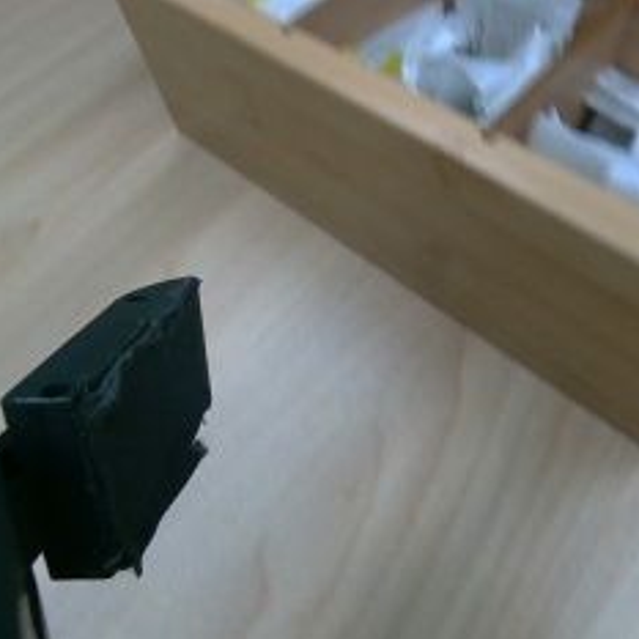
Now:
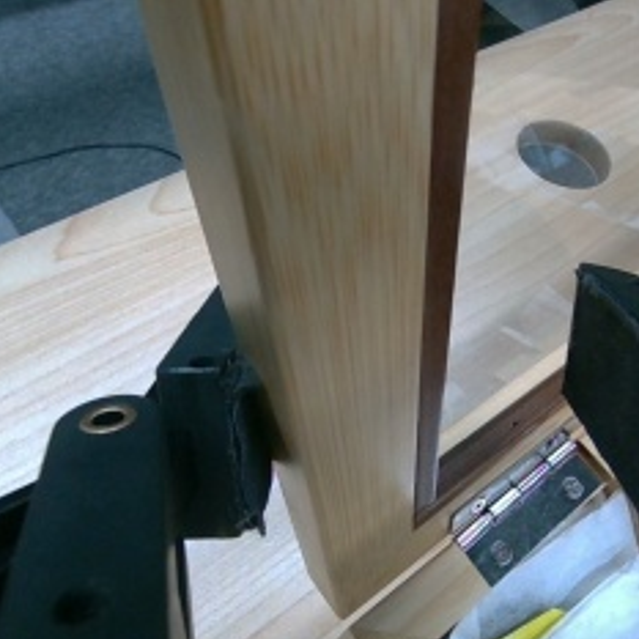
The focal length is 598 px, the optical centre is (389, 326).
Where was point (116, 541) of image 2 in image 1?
on the gripper
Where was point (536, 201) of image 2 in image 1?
out of view
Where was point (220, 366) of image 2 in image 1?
on the gripper
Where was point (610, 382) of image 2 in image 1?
on the gripper
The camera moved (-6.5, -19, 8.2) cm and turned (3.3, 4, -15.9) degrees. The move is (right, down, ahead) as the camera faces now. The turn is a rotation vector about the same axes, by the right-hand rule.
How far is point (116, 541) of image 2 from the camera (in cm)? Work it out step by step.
In image 1: it moves with the camera, so can't triangulate
Depth by eye ≈ 5.4 cm
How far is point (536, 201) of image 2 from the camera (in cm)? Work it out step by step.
In image 1: out of view, so can't triangulate
Depth by eye ≈ 28.6 cm
